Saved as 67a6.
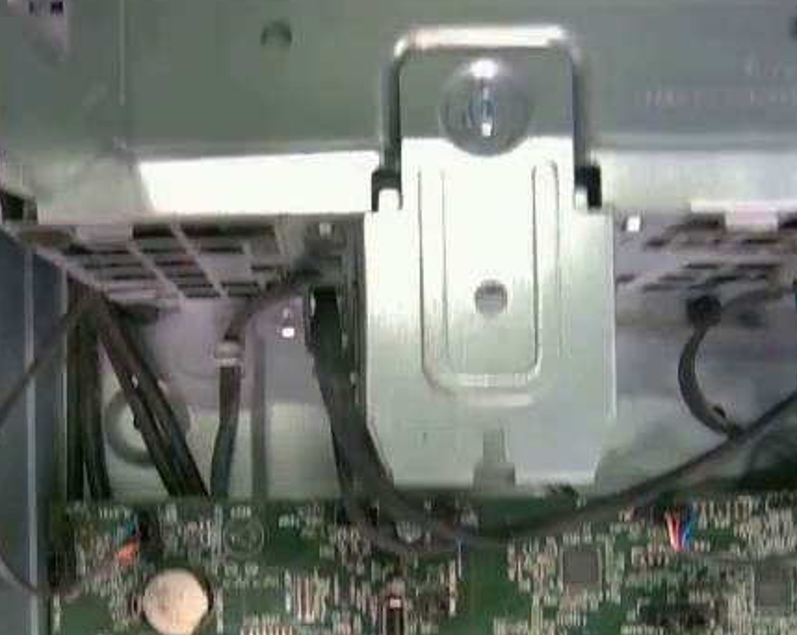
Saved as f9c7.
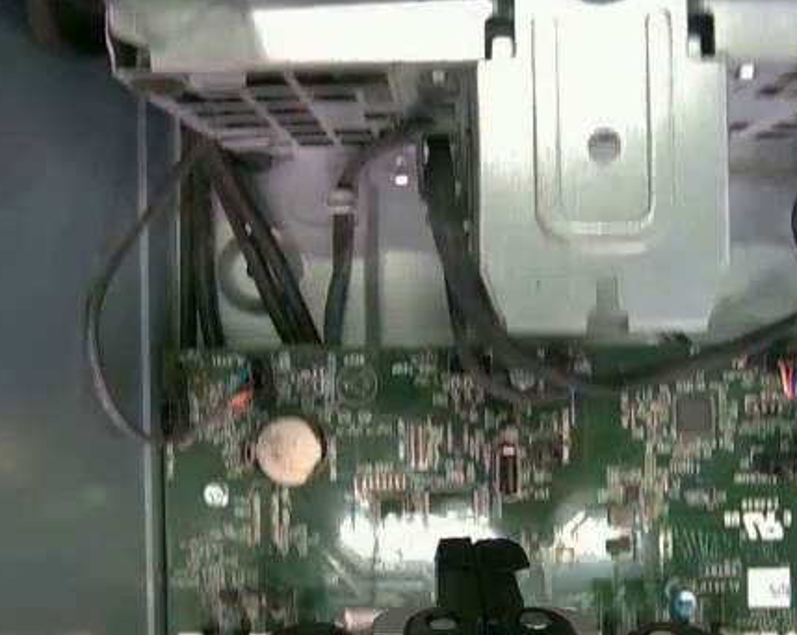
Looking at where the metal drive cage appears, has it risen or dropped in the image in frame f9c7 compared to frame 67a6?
Risen
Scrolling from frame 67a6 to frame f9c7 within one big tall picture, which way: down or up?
Down
